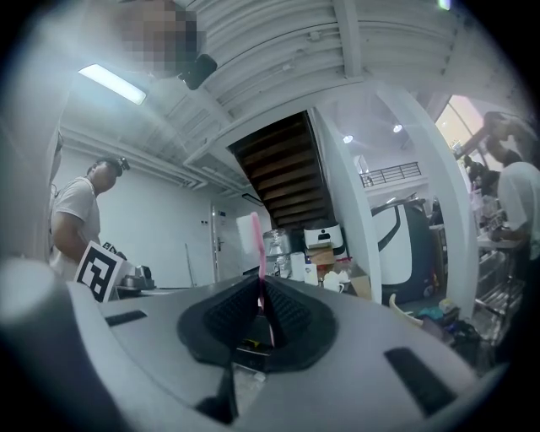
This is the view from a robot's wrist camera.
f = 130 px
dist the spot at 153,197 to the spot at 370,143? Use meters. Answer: The straight-line distance between the spot at 153,197 and the spot at 370,143 is 8.087 m.
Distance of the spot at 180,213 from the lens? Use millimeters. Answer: From the lens, the spot at 180,213 is about 2243 mm away.
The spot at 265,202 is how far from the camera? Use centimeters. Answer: The distance from the camera to the spot at 265,202 is 266.4 cm.
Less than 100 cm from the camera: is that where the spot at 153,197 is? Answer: no
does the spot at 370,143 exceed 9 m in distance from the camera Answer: no
